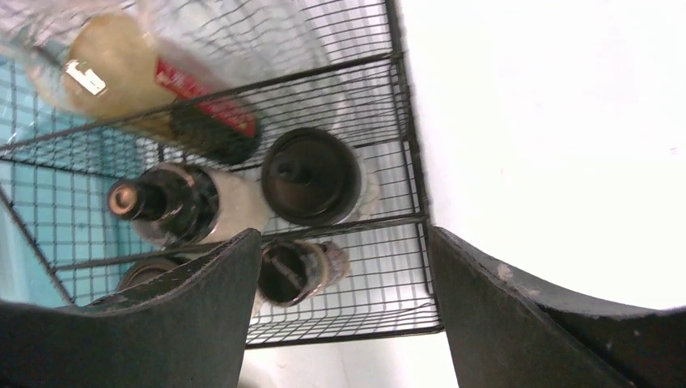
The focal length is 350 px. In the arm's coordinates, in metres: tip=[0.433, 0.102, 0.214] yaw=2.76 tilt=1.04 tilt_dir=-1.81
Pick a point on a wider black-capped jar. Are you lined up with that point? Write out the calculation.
Wider black-capped jar: pixel (311, 177)
Going straight down, the gripper lands at: (393, 240)
Error right in the picture ≈ -0.033 m
Error up in the picture ≈ 0.035 m
Picture right, in the arm's axes = (cos(yaw), sin(yaw)) = (cos(2.76), sin(2.76)) = (-0.928, 0.372)
Picture up, in the arm's axes = (-sin(yaw), cos(yaw)) = (-0.372, -0.928)
Move = error right · picture right + error up · picture up = -0.033 · (-0.928, 0.372) + 0.035 · (-0.372, -0.928) = (0.018, -0.045) m
Target = tip + move = (0.433, 0.102) + (0.018, -0.045) = (0.451, 0.057) m
Length of the move = √(0.018² + (-0.045)²) = 0.048 m
Lined up (within 0.02 m)? 0.048 ≥ 0.02, so no
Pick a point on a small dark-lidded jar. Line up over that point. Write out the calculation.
Small dark-lidded jar: pixel (295, 271)
Going straight down, the gripper lands at: (393, 240)
Error right in the picture ≈ -0.045 m
Error up in the picture ≈ -0.020 m
Picture right, in the arm's axes = (cos(yaw), sin(yaw)) = (cos(2.76), sin(2.76)) = (-0.928, 0.372)
Picture up, in the arm's axes = (-sin(yaw), cos(yaw)) = (-0.372, -0.928)
Move = error right · picture right + error up · picture up = -0.045 · (-0.928, 0.372) + (-0.020) · (-0.372, -0.928) = (0.049, 0.002) m
Target = tip + move = (0.433, 0.102) + (0.049, 0.002) = (0.482, 0.104) m
Length of the move = √(0.049² + 0.002²) = 0.049 m
Lined up to begin with (within 0.02 m)? 0.049 ≥ 0.02, so no
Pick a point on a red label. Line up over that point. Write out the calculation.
Red label: pixel (179, 82)
Going straight down, the gripper lands at: (393, 240)
Error right in the picture ≈ -0.111 m
Error up in the picture ≈ 0.094 m
Picture right, in the arm's axes = (cos(yaw), sin(yaw)) = (cos(2.76), sin(2.76)) = (-0.928, 0.372)
Picture up, in the arm's axes = (-sin(yaw), cos(yaw)) = (-0.372, -0.928)
Move = error right · picture right + error up · picture up = -0.111 · (-0.928, 0.372) + 0.094 · (-0.372, -0.928) = (0.068, -0.129) m
Target = tip + move = (0.433, 0.102) + (0.068, -0.129) = (0.501, -0.027) m
Length of the move = √(0.068² + (-0.129)²) = 0.146 m
Lined up to begin with (within 0.02 m)? 0.146 ≥ 0.02, so no
